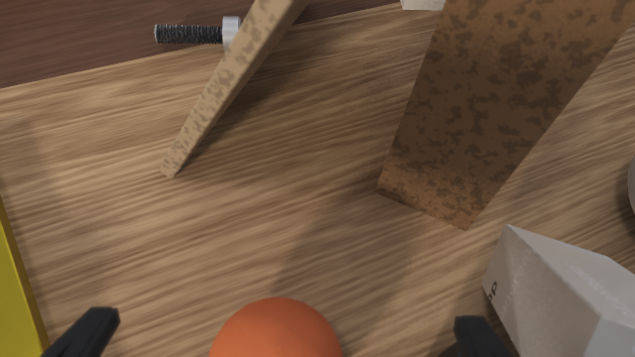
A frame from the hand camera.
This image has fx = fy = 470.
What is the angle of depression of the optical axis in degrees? 56°
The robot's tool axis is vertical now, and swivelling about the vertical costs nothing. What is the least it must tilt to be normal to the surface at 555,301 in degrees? 90°
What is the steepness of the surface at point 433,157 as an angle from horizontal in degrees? 90°
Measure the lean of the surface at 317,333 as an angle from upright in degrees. 52°
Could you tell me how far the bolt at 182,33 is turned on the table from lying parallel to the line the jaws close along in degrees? 6°
